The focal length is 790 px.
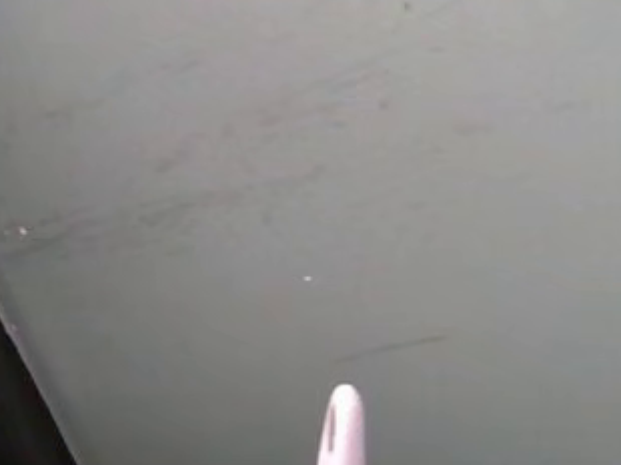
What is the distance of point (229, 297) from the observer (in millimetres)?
837

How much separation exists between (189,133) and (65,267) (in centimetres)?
24.6

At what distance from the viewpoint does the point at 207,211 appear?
807mm

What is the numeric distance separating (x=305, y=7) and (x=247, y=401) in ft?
1.420

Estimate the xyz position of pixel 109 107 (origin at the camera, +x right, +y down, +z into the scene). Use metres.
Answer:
(-0.208, -0.130, 0.798)

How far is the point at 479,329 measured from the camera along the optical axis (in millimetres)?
764

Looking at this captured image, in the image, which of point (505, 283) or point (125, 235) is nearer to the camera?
point (505, 283)

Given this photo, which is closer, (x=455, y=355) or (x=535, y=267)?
(x=535, y=267)

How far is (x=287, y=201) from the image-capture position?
77.5 cm

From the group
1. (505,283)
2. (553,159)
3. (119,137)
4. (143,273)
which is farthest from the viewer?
(143,273)

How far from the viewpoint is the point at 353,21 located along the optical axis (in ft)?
2.271

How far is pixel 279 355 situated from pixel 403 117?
290mm

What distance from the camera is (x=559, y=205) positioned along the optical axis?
27.55 inches

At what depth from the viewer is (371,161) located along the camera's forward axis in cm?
73.5

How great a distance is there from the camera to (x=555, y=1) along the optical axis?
0.642 metres

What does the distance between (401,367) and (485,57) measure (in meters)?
0.313

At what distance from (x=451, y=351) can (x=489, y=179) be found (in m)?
0.177

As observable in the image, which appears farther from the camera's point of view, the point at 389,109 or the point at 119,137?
the point at 119,137

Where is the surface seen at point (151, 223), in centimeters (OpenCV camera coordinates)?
(-17.1, -1.0, 83.4)

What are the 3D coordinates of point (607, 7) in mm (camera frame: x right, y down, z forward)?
(223, -171, 633)

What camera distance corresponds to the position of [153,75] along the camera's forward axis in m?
0.769

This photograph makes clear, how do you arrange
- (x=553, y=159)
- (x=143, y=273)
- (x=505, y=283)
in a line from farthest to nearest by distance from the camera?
1. (x=143, y=273)
2. (x=505, y=283)
3. (x=553, y=159)

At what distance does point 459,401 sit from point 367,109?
301mm
